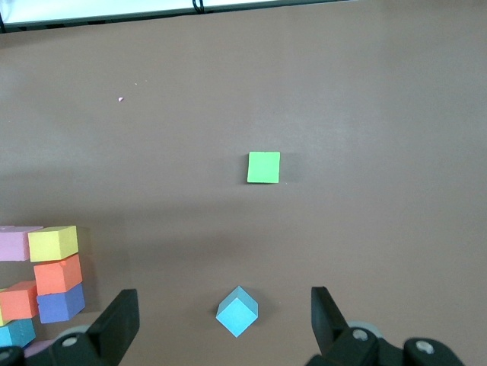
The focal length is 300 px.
Give the two-axis move, ignoring depth, that centers the gripper on the small matte green cube. I need it in inches. No need to be exact.
Answer:
Right: 2in, then up: 2in
depth from camera for the small matte green cube
I need it in inches. No need to be exact.
Answer:
22in
